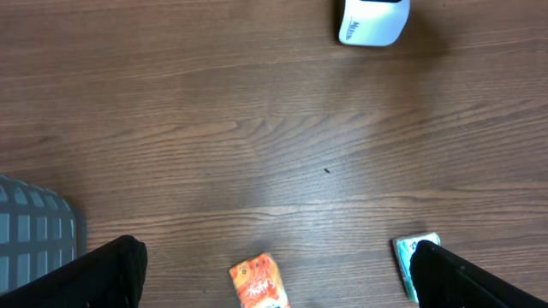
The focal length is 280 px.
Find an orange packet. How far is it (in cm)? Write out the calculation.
Pixel: (255, 274)
Edges: (237, 293), (281, 278)
Apparent size = √((281 - 237)² + (293 - 278)²) = 46 px
Real size ≈ 5.3 cm
Depth = focal length · real size / apparent size = 280 · 5.3 / 46 = 32.3 cm
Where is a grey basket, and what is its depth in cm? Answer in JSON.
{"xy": [43, 223], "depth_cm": 26.1}
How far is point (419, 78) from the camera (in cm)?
42.1
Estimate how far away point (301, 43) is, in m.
0.430
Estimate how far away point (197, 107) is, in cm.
40.0
